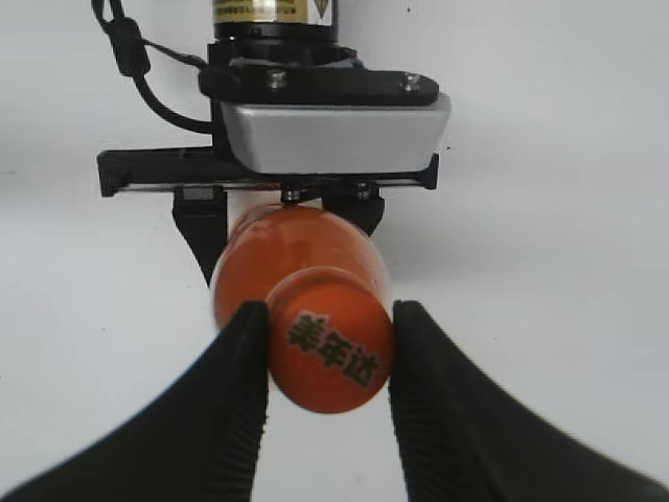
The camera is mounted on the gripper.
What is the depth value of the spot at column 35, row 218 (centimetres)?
31.9 centimetres
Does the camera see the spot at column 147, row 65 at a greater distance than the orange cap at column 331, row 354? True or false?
True
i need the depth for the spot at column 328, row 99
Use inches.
5.8 inches
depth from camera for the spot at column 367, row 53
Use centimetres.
35.1 centimetres
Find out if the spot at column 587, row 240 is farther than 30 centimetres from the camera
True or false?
True
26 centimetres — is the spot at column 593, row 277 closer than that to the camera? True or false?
False
